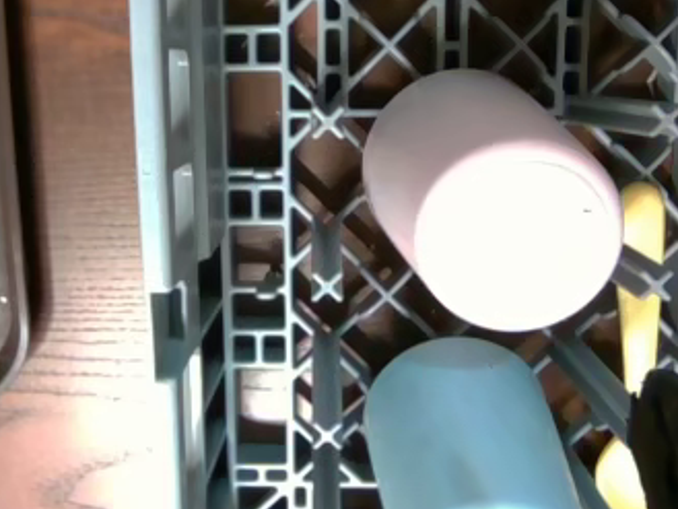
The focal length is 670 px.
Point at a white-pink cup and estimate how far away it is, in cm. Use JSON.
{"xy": [493, 198], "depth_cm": 17.8}
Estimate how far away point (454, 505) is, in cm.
19.9
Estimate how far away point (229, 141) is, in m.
0.296
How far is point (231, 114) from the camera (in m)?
0.298
